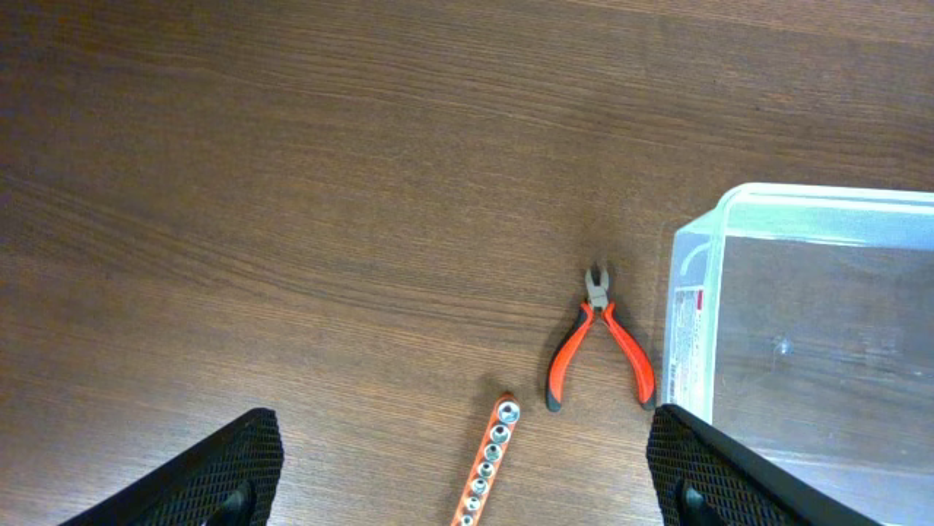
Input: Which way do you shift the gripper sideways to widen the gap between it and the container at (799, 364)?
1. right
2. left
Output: 2
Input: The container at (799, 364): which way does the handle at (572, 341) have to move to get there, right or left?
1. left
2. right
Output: 2
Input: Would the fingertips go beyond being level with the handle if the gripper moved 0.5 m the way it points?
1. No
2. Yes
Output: 2
